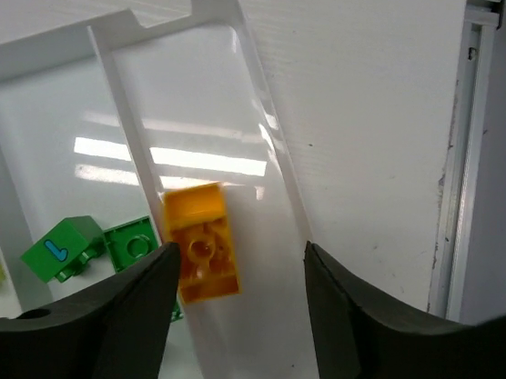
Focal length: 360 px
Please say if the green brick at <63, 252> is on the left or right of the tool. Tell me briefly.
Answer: Left, judging by the image.
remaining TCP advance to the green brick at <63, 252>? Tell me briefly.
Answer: Approximately 1.7 centimeters.
